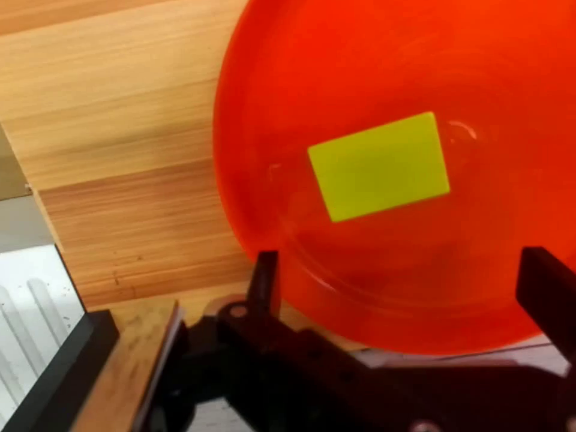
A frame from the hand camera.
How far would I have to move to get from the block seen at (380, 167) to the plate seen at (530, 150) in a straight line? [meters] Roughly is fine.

about 0.08 meters

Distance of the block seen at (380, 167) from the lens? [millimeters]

about 146 millimeters

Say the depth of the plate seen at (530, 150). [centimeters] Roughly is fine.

about 18 centimeters

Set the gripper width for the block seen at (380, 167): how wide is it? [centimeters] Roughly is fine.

about 3 centimeters

